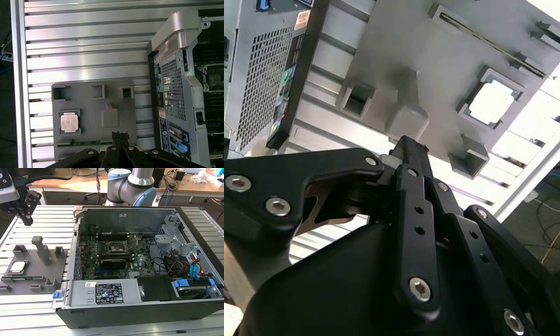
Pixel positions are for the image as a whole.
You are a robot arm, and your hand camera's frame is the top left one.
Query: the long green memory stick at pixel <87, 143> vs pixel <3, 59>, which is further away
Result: Pixel <3, 59>.
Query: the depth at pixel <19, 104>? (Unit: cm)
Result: Around 36.7cm.
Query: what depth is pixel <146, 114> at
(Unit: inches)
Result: Around 14.8in.
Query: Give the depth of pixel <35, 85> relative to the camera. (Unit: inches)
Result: Around 14.8in.
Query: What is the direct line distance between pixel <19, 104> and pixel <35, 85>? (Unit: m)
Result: Around 0.066m.
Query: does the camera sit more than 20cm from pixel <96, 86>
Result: Yes.
